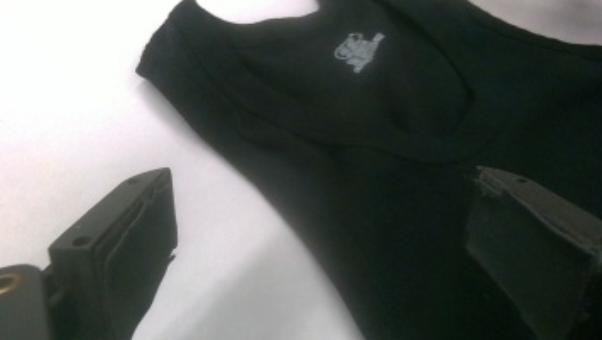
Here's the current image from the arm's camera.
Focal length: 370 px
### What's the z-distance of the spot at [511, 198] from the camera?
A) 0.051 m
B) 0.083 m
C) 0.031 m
B

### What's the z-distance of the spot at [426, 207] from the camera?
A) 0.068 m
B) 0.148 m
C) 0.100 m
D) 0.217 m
B

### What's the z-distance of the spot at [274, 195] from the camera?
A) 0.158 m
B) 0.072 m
A

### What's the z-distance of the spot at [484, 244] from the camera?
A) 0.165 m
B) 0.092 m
B

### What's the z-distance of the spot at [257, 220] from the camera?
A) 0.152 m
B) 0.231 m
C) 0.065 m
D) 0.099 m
A

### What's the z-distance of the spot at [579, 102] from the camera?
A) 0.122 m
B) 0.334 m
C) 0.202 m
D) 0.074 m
C

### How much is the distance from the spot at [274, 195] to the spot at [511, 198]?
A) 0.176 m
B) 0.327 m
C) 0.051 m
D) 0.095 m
D

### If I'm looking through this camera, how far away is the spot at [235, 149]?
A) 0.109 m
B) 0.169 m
B

